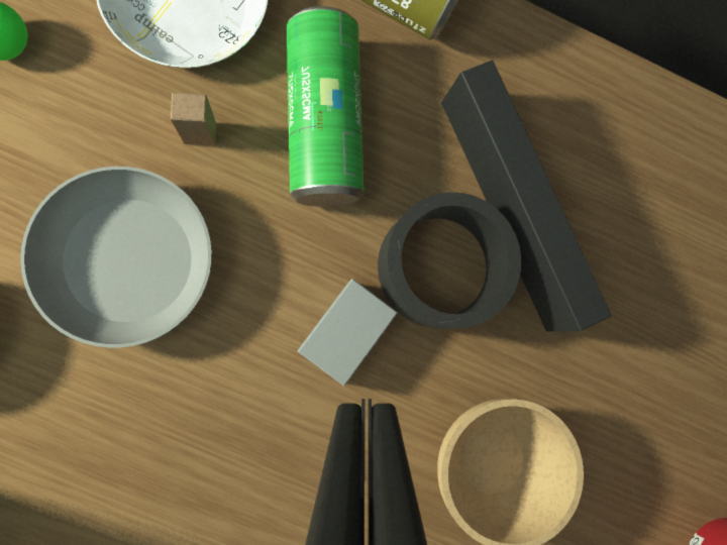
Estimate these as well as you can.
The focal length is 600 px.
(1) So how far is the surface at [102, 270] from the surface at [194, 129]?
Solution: Approx. 0.120 m.
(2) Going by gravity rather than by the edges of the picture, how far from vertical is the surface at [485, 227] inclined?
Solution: Approx. 0°.
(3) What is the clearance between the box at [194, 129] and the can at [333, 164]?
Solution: Approx. 0.054 m.
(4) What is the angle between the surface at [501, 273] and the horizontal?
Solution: Approx. 90°.
